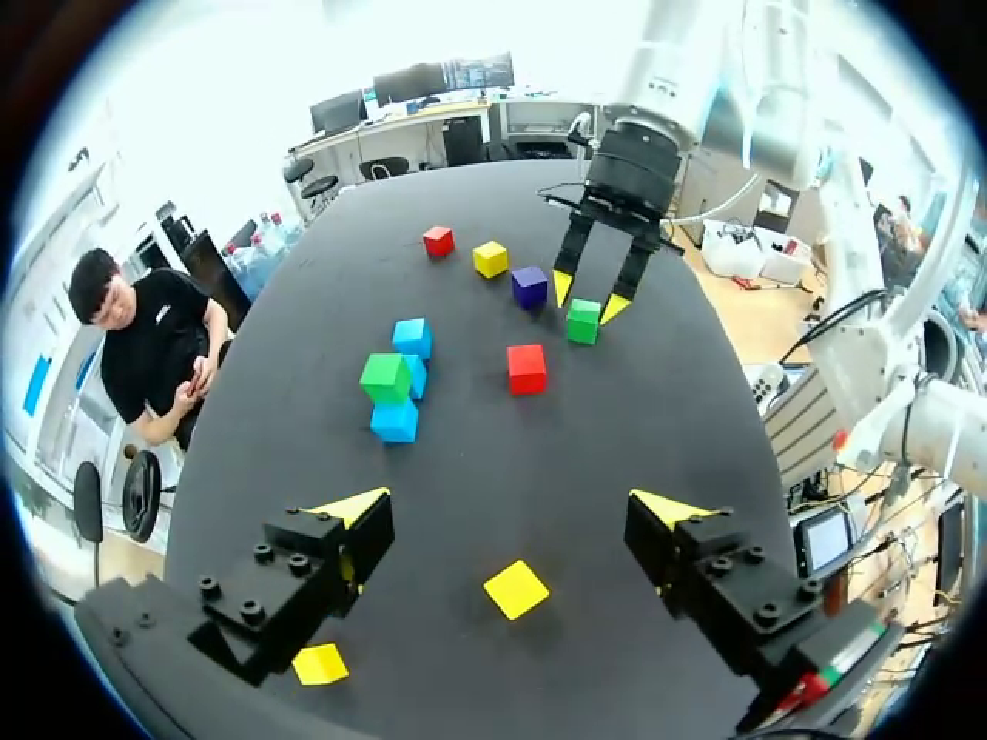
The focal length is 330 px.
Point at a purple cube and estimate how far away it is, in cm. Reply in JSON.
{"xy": [532, 287], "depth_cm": 33.0}
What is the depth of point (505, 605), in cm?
16.5
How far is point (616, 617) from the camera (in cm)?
17.4
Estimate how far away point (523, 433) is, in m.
0.266
